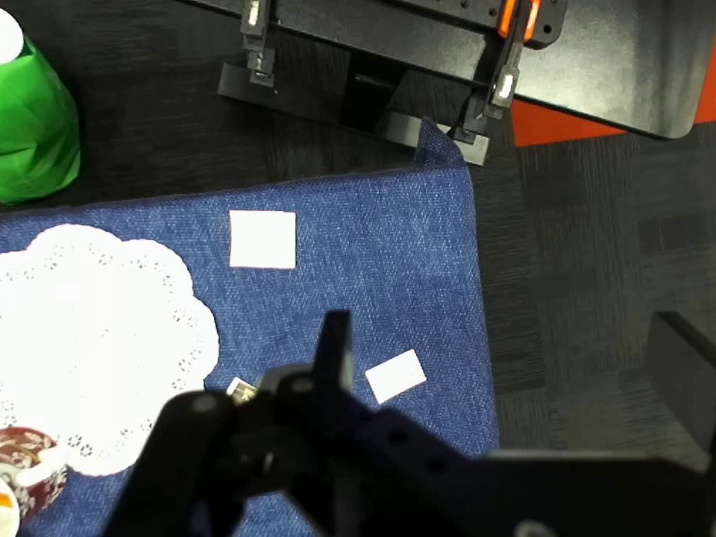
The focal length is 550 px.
Operator: Work out how far the red flowered mug near (2, 463) is from the camera's viewpoint. Round it.
Robot: 20 inches
Operator: How far is the spot at (232, 336) from me, looking through this camera? Round it.
Robot: 22 inches
Operator: I'd like the distance from the camera to the small white card near (396, 376). Round it.
Robot: 23 inches
Operator: camera to the pale square card near (262, 240) distance pls
Round it.
Robot: 22 inches
Operator: Which of the spot at (256, 302) and the spot at (513, 353) is at the front, depth-wise?
Robot: the spot at (256, 302)
Operator: Estimate the distance between the camera and the lacy white doily near (80, 350). Round it.
Robot: 22 inches
